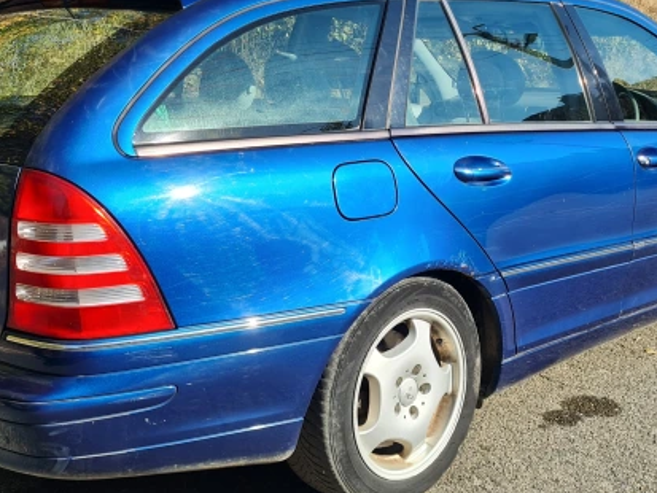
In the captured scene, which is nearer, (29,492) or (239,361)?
(239,361)

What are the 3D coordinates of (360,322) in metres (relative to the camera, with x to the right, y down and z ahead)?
(0.09, 0.22, 2.96)

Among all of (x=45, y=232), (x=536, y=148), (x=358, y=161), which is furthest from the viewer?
(x=536, y=148)

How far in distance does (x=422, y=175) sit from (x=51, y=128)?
114 cm

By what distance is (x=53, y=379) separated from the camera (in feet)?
8.32

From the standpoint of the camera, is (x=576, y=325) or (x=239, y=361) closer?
(x=239, y=361)

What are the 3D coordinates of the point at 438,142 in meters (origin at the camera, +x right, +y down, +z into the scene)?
(0.35, -0.34, 3.26)

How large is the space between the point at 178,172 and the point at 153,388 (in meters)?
0.56

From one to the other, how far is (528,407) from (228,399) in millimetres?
1700

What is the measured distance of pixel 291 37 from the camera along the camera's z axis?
3040mm

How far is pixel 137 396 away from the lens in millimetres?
2618

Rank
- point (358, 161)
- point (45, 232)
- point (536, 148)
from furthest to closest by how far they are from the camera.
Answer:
point (536, 148), point (358, 161), point (45, 232)

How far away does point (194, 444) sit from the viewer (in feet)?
9.09

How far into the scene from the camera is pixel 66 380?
254 centimetres

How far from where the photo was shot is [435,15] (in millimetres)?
3449

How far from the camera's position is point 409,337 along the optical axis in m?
3.19

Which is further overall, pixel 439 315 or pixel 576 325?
pixel 576 325

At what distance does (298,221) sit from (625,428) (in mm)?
1775

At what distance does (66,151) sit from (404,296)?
1.10 meters

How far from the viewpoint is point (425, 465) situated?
3.29 meters

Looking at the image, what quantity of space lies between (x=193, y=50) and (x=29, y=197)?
0.63 metres

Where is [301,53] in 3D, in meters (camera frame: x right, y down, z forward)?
(-0.08, -0.59, 3.06)

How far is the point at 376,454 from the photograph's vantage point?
327 cm
